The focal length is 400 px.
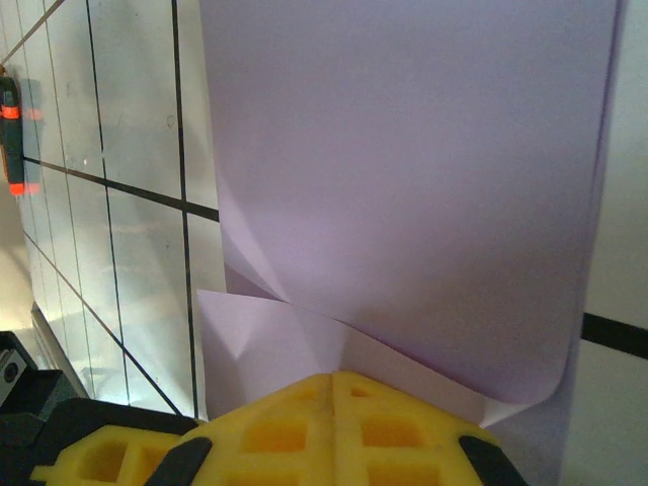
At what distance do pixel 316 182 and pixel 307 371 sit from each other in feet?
0.16

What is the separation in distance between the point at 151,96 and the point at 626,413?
0.17 metres

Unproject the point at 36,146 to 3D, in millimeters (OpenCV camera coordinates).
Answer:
(-258, -91, 356)

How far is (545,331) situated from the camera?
60mm

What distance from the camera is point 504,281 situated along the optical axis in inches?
2.52

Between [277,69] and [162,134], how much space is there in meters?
0.07

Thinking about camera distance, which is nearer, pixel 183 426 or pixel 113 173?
pixel 183 426

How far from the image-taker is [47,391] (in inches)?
5.35

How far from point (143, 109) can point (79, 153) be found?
0.12m

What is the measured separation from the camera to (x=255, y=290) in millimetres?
120

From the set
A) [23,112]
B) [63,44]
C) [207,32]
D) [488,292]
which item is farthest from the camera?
[23,112]

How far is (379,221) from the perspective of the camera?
0.267 feet

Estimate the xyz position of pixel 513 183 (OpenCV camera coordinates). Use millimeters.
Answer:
(29, -10, 61)

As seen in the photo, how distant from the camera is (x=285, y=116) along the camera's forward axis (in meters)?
0.10

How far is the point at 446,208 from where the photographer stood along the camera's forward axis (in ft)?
0.23

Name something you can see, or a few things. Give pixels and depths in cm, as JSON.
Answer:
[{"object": "paper", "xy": [405, 172], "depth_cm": 7.5}]

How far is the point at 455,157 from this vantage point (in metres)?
0.07

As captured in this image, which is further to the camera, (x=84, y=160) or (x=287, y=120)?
(x=84, y=160)
